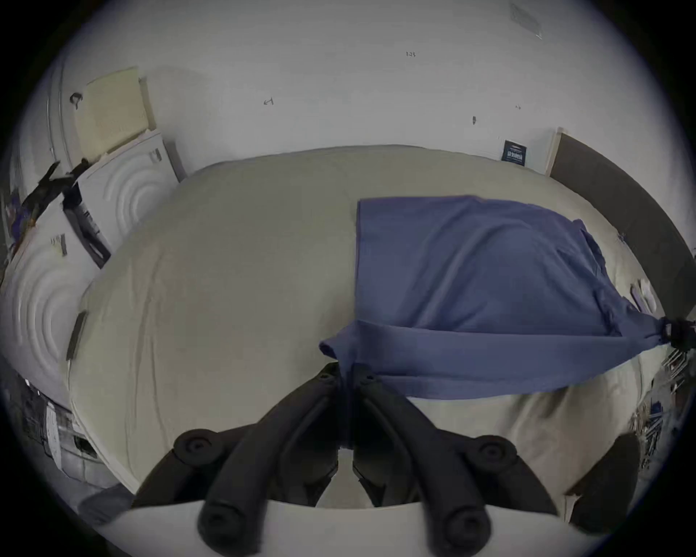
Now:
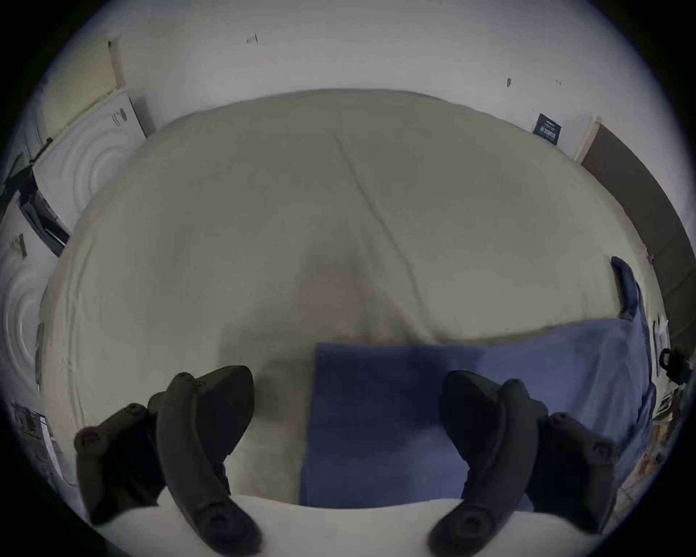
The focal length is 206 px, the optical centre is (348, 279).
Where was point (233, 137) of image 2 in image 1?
[278, 188]
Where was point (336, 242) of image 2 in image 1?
[354, 239]
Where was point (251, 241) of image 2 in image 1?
[314, 241]
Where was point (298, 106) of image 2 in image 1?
[315, 165]
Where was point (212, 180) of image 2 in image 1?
[278, 214]
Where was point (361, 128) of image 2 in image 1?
[360, 184]
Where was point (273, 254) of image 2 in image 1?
[326, 245]
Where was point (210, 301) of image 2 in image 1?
[297, 263]
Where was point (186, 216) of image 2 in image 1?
[268, 231]
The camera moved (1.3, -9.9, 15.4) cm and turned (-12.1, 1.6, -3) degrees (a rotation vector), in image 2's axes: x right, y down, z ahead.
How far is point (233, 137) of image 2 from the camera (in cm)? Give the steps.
In image 1: (278, 188)
Lens distortion: too large to triangulate
Depth by eye ~ 25.2 cm
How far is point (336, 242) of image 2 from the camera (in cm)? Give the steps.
In image 1: (354, 239)
Lens distortion: small
With the camera's turn undone = (354, 239) rotated by (12.1, -1.6, 3) degrees = (352, 191)
Parallax in y = 191 - 242 = -51 px
Pixels from centre = 191 - 279 = -88 px
Depth = (focal length * move down - pixels from centre * move ahead) / parallax = (206 * (-9.9) - (-88) * 15.4) / (-51) = (-2039.4 - (-1355.2)) / (-51) = -684.2 / (-51) = 13.4 cm
